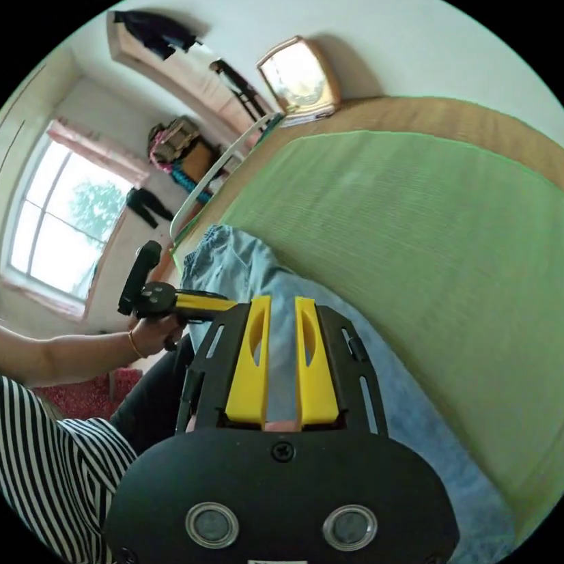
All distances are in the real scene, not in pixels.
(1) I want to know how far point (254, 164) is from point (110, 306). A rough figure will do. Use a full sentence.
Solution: Going straight from point (254, 164) to point (110, 306) covers 3.6 metres.
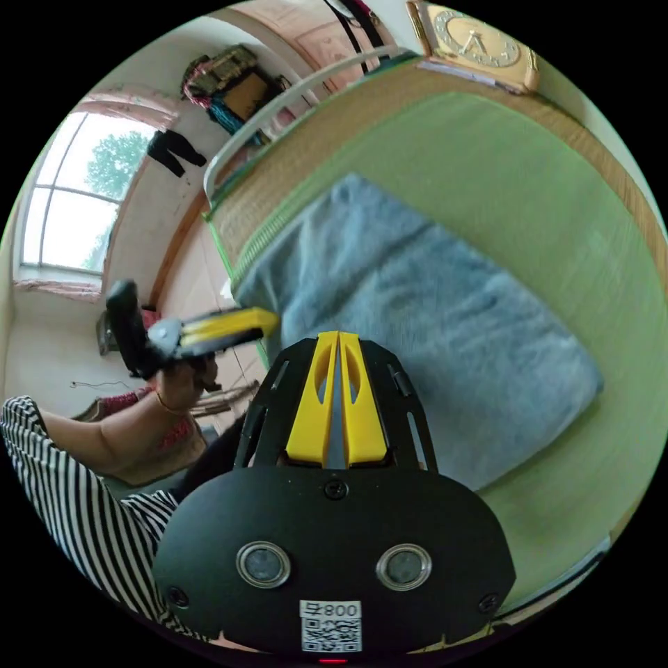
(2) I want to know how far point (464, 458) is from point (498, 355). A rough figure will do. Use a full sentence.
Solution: Going straight from point (464, 458) to point (498, 355) covers 0.1 metres.
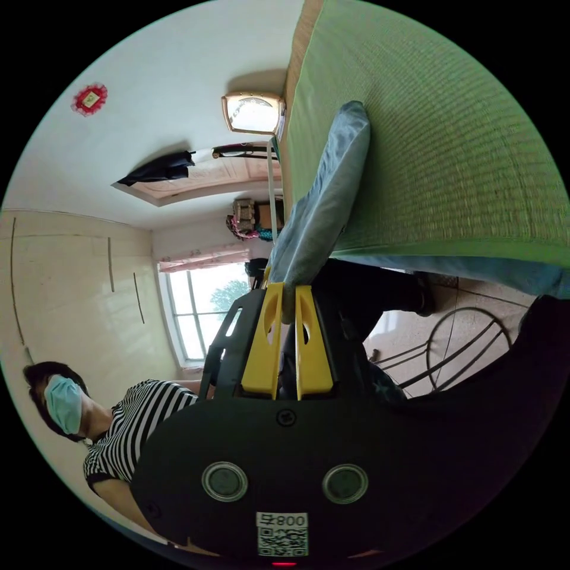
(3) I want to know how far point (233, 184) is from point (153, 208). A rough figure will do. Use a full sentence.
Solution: Going straight from point (233, 184) to point (153, 208) covers 1.4 metres.
